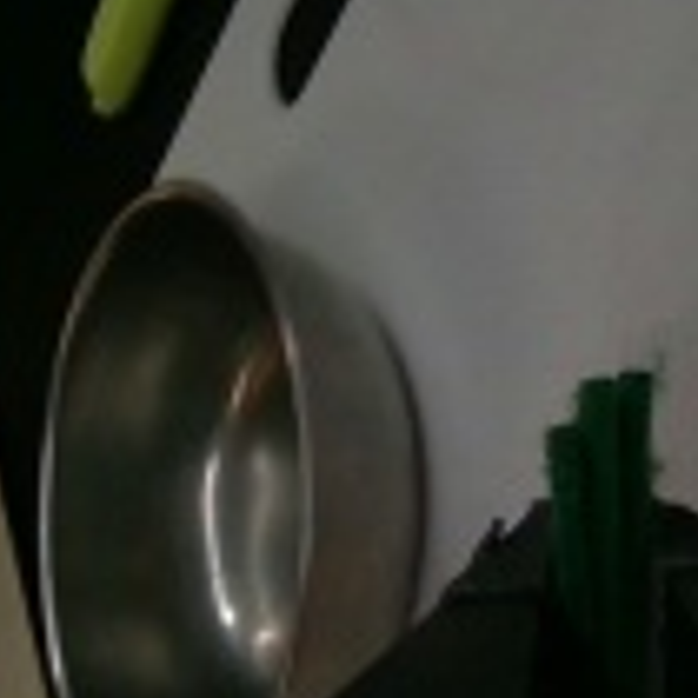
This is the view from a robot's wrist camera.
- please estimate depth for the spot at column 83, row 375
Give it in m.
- 0.302 meters.
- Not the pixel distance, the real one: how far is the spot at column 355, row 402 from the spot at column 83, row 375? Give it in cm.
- 9.9 centimeters.
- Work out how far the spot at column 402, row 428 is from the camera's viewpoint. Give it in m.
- 0.249 meters.
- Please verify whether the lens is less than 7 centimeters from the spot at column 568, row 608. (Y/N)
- N.
